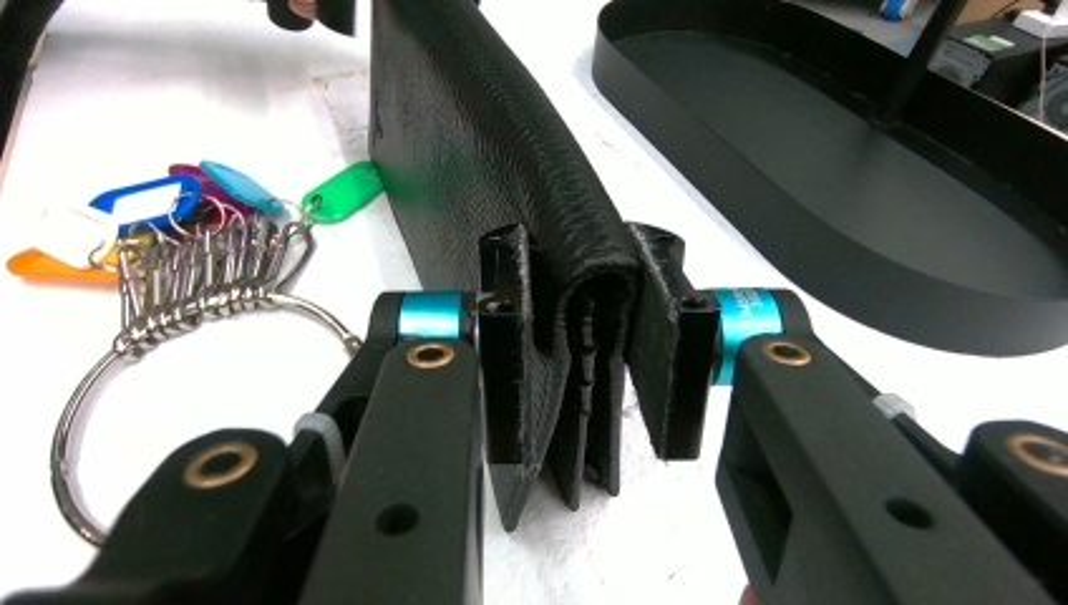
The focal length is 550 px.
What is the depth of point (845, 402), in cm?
6.2
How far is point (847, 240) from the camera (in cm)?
18.9
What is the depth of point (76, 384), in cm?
16.7
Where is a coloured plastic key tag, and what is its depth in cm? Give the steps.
Location: (336, 200)
Endpoints: (310, 216), (375, 173)
Apparent size = √((375 − 310)² + (216 − 173)²) = 78 px
Real size ≈ 3.4 cm
Depth = focal length × real size / apparent size = 550 × 3.4 / 78 = 24.0 cm
